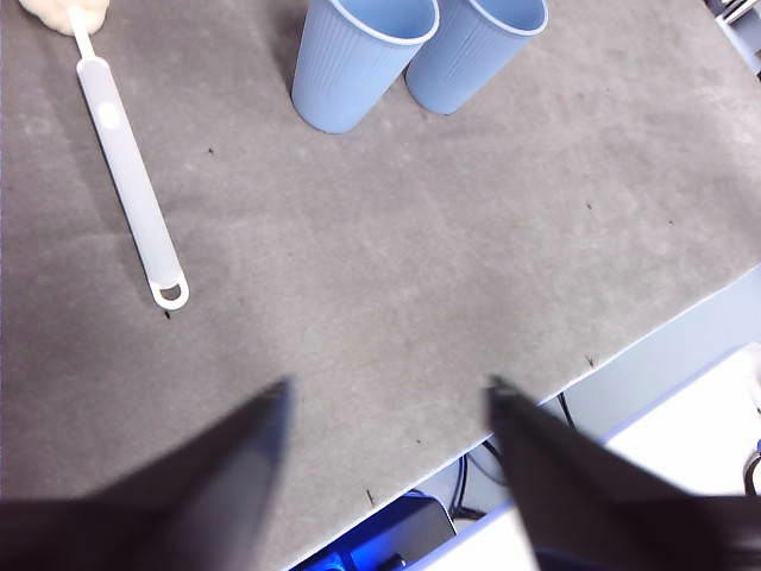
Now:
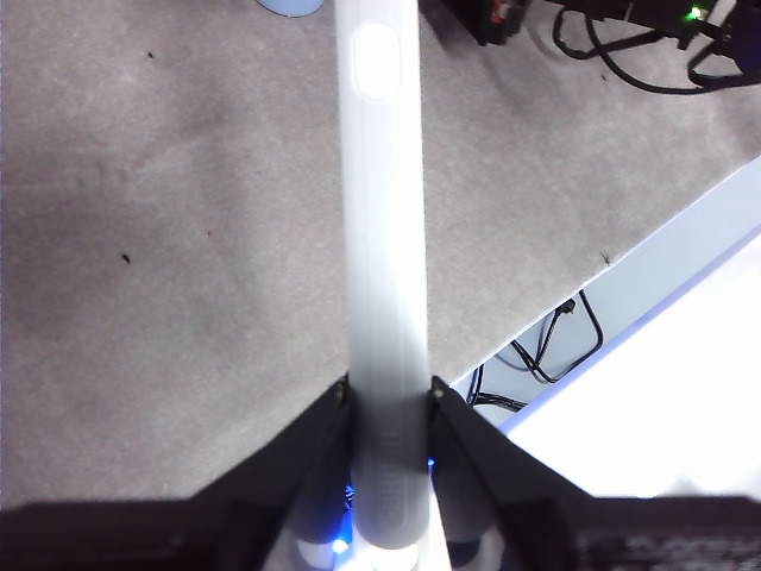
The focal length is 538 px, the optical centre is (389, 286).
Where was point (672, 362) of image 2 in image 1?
[652, 465]
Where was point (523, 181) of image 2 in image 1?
[518, 285]
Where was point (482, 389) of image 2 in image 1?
[464, 502]
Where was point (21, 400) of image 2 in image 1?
[56, 432]
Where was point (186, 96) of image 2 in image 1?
[235, 186]
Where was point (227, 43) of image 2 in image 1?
[275, 148]
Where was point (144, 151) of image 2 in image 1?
[195, 227]
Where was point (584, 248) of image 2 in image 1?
[571, 349]
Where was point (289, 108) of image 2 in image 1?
[320, 204]
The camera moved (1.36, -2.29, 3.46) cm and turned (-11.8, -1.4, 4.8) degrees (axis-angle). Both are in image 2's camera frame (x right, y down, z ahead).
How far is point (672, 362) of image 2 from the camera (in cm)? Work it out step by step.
Match in image 1: (652, 465)
Lens distortion: small
Corrected for the turn = (652, 465) rotated by (11.8, 1.4, -4.8) degrees = (666, 328)
Parallax in y = 328 - 362 = -34 px
Pixels from centre = 328 - 286 = 42 px
Depth = (focal length · move down - pixels from centre · move ahead) / parallax = (538 · (-2.29) - 42 · 3.46) / (-34) = (-1232.02 - 145.32) / (-34) = -1377.34 / (-34) = 40.5 cm
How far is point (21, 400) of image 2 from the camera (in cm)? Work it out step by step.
Match in image 1: (56, 432)
Lens distortion: small
Corrected for the turn = (56, 432) rotated by (11.8, 1.4, -4.8) degrees = (94, 342)
Parallax in x = 94 - 21 = 73 px
Pixels from centre = 94 - 389 = -295 px
Depth = (focal length · move right - pixels from centre · move ahead) / parallax = (538 · 1.36 - (-295) · 3.46) / 73 = (731.68 - (-1020.7)) / 73 = 1752.38 / 73 = 24.0 cm
